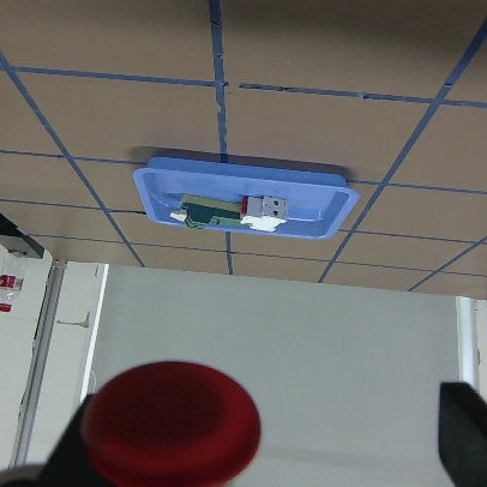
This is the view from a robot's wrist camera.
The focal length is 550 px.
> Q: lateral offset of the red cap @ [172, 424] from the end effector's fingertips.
0.026 metres to the left, more or less.
